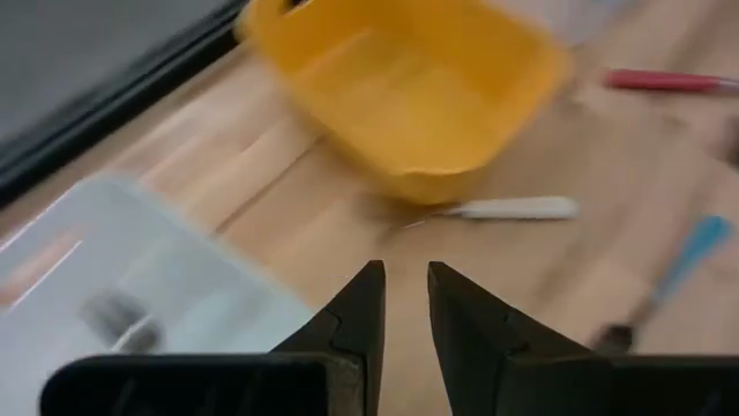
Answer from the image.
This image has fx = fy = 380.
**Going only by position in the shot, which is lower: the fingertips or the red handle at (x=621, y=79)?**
The fingertips.

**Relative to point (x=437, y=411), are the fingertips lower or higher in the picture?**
Higher.

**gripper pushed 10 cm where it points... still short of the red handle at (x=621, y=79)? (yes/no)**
Yes.

